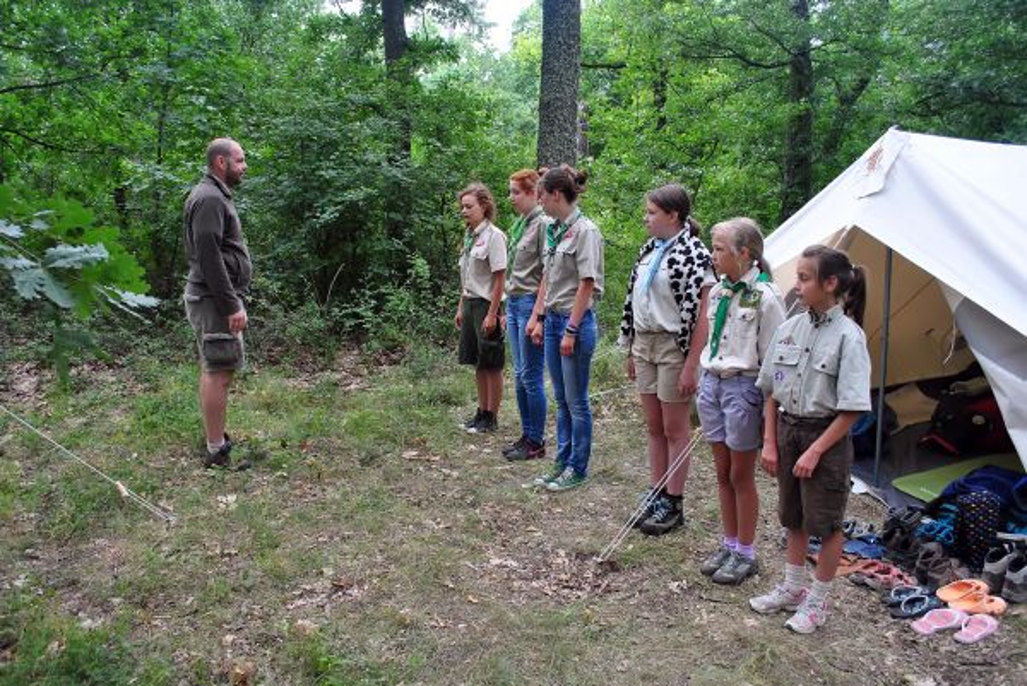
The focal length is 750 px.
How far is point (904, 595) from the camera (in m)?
3.425
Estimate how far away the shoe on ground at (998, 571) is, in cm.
347.9
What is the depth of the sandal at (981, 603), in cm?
330.3
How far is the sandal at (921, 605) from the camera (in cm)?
331.4
